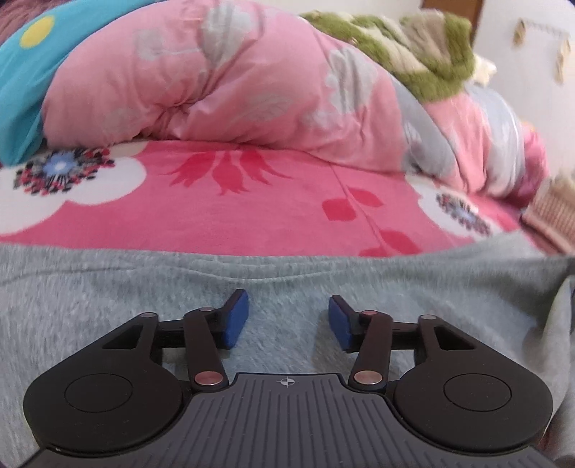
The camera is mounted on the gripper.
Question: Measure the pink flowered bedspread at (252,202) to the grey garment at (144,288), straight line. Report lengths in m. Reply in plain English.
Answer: The distance from the pink flowered bedspread at (252,202) to the grey garment at (144,288) is 0.152 m.

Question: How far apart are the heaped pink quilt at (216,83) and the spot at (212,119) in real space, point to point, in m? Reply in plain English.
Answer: The estimated distance from the spot at (212,119) to the heaped pink quilt at (216,83) is 0.051 m.

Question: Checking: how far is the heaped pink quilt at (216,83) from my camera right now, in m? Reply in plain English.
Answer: From the lens, the heaped pink quilt at (216,83) is about 0.293 m away.

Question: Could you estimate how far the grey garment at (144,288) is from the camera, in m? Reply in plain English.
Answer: The camera is separated from the grey garment at (144,288) by 0.134 m.

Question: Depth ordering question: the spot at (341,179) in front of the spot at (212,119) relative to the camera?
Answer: No

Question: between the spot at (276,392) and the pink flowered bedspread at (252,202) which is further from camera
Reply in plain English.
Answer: Of the spot at (276,392) and the pink flowered bedspread at (252,202), the more distant from the viewpoint is the pink flowered bedspread at (252,202).

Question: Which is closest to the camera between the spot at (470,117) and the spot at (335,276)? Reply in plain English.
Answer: The spot at (470,117) and the spot at (335,276) differ in depth, and the closer of them is the spot at (335,276).

